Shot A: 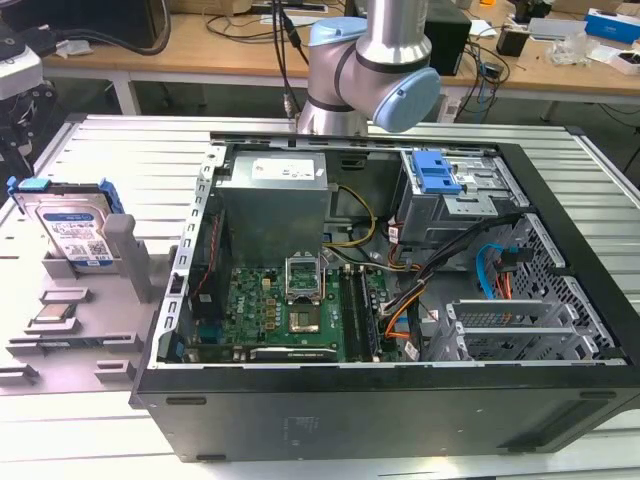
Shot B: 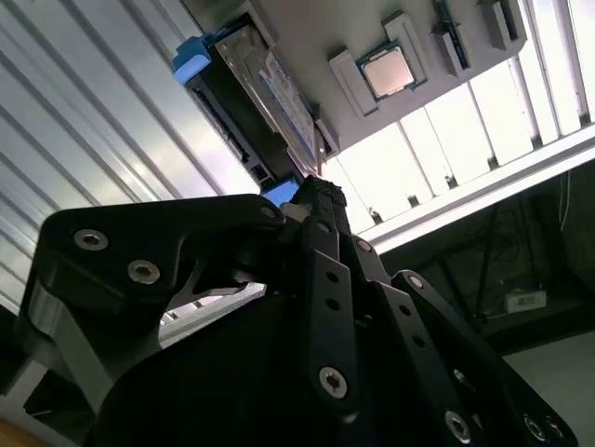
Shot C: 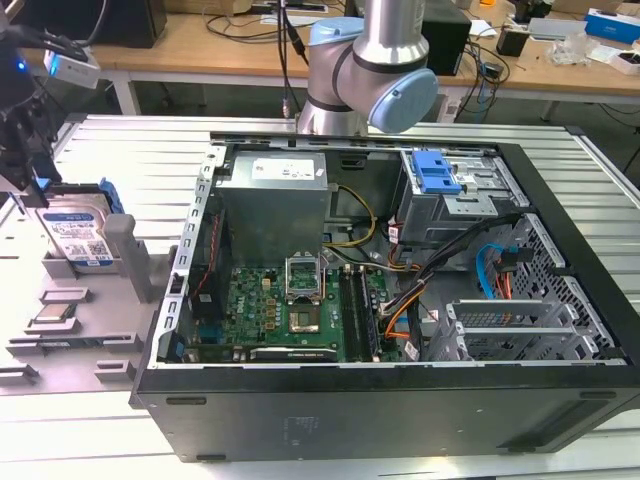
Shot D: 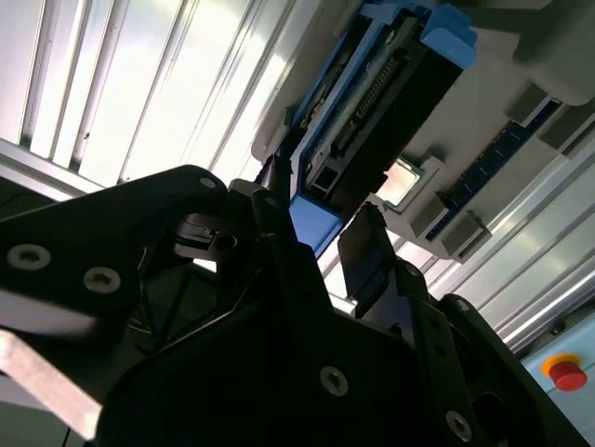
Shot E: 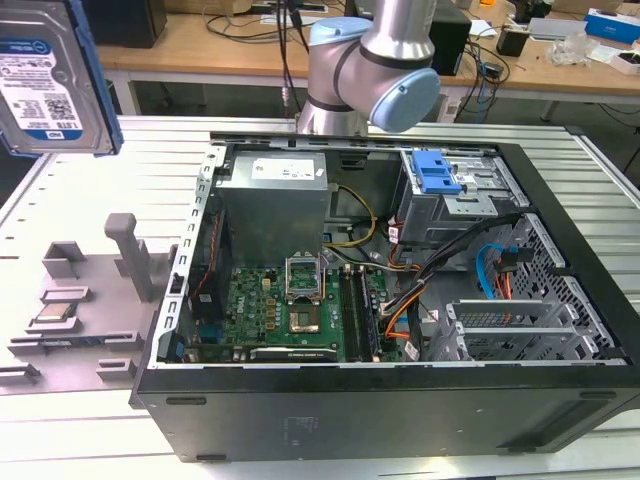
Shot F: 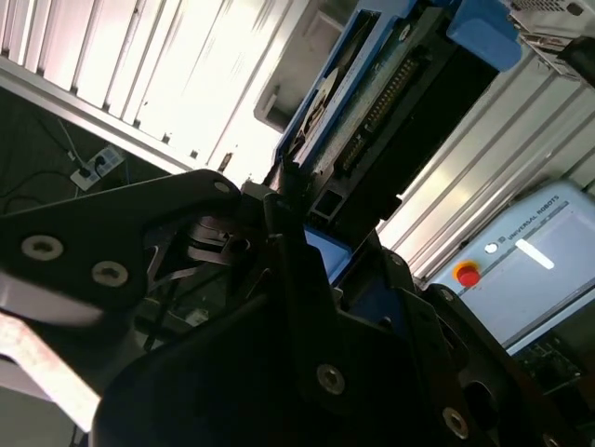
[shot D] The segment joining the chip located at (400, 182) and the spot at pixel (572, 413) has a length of 36.5 cm.
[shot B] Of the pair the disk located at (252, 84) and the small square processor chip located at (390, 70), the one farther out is the small square processor chip.
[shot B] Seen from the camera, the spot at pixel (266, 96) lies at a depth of 18.5 cm.
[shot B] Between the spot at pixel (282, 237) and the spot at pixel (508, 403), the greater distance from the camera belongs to the spot at pixel (282, 237).
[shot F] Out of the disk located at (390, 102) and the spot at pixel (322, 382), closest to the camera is the spot at pixel (322, 382).
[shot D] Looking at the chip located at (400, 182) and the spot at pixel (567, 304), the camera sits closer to the chip located at (400, 182).
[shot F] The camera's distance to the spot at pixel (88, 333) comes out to 6.4 cm.
